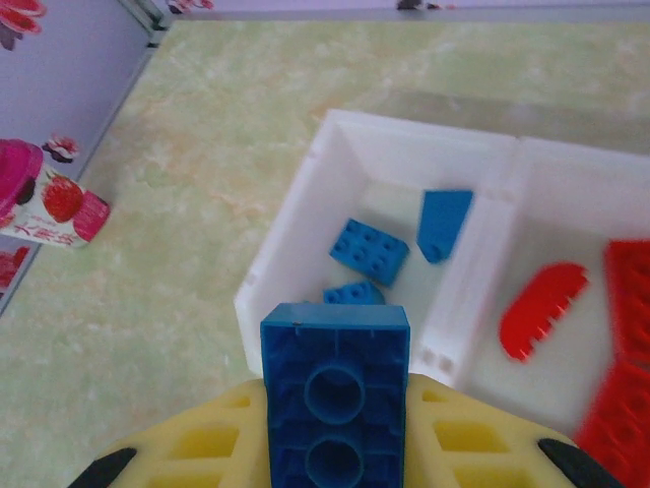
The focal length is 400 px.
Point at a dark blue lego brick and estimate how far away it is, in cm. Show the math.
Location: (335, 360)
Edge pixels: (267, 395), (404, 395)
Span in pixels = 404 − 267 = 137 px
Actual span ≈ 2.8 cm
Distance from the camera = focal length × actual span / span in pixels = 400 × 2.8 / 137 = 8.2 cm
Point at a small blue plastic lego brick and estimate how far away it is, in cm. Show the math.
Location: (367, 249)
Edge pixels: (339, 236), (400, 266)
Span in pixels = √((400 − 339)² + (266 − 236)²) = 68 px
Actual span ≈ 5.1 cm
Distance from the camera = focal length × actual span / span in pixels = 400 × 5.1 / 68 = 30.0 cm
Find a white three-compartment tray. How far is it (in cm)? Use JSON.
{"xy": [551, 200], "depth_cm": 22.7}
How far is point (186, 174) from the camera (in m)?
0.411
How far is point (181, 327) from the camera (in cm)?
34.6
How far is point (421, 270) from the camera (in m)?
0.280
